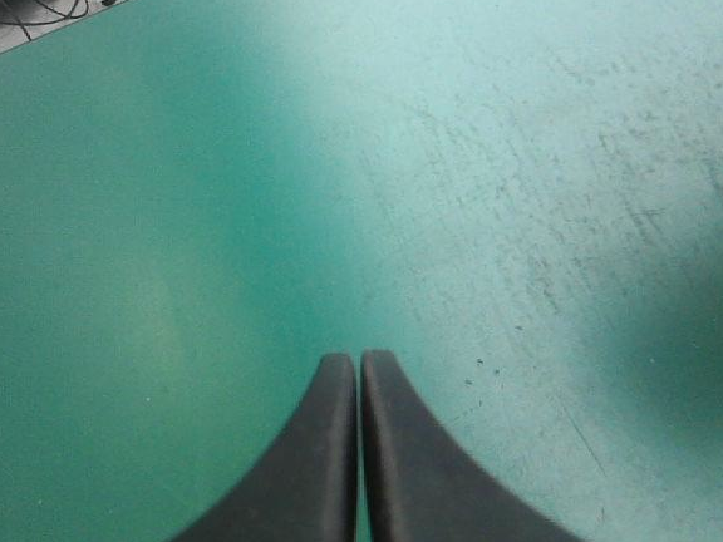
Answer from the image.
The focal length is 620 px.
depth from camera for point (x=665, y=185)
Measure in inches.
around 15.4 in

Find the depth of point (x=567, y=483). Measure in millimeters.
around 334 mm

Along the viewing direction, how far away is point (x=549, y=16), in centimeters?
around 46.7 cm

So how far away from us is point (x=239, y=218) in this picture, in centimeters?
around 45.2 cm

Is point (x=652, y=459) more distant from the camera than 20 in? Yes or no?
no

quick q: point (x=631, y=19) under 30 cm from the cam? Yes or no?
no

